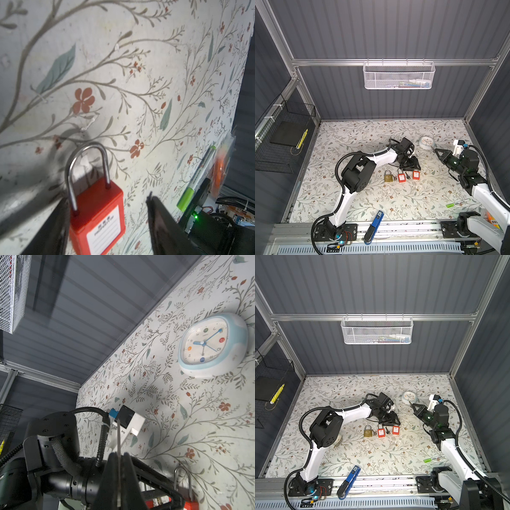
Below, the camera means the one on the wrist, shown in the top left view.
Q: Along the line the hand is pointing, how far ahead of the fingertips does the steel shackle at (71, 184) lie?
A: 0.6 centimetres
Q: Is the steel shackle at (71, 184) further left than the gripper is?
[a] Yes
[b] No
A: [a]
